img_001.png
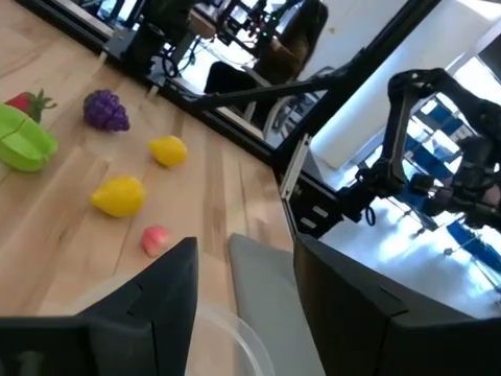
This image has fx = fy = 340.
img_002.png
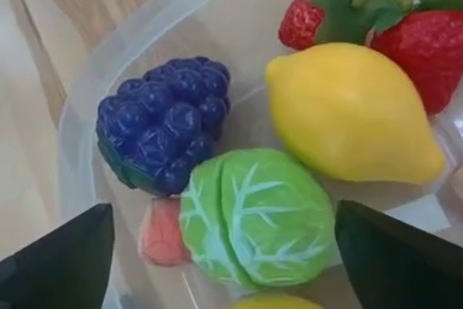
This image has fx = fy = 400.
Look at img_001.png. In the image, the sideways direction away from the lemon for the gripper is right.
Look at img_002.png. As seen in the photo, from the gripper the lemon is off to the right.
